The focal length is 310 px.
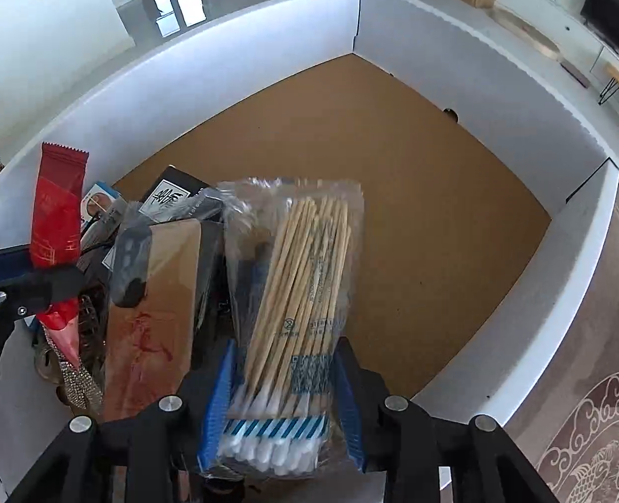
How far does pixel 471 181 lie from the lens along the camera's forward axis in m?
0.218

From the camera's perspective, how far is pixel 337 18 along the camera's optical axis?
215 millimetres

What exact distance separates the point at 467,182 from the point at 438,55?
14.1 cm

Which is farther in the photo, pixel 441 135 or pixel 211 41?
pixel 441 135

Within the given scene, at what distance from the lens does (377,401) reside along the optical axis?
7.9 centimetres

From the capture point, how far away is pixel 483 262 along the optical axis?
7.53 inches

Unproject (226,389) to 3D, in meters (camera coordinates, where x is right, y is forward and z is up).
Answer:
(-0.026, 0.089, -0.045)

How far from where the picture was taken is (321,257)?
115mm

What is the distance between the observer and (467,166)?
22.4 cm

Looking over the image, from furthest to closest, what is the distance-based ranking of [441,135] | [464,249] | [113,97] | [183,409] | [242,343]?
[441,135]
[464,249]
[113,97]
[242,343]
[183,409]

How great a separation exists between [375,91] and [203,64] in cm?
15.7

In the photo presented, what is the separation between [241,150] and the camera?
0.220 meters

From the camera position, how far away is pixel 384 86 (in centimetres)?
25.9

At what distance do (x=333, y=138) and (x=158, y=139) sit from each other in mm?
135

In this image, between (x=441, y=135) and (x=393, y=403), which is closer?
(x=393, y=403)

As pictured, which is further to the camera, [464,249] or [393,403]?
[464,249]

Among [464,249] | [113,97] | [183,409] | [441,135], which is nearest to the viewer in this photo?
[183,409]

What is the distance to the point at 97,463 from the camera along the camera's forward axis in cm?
4.7

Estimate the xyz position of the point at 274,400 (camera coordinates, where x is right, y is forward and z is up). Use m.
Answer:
(-0.012, 0.099, -0.053)

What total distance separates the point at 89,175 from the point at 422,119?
0.903 ft

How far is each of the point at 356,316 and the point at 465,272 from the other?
8.3 cm

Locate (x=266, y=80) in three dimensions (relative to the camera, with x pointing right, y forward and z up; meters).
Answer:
(-0.033, 0.229, 0.146)

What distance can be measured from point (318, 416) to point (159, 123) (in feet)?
0.691
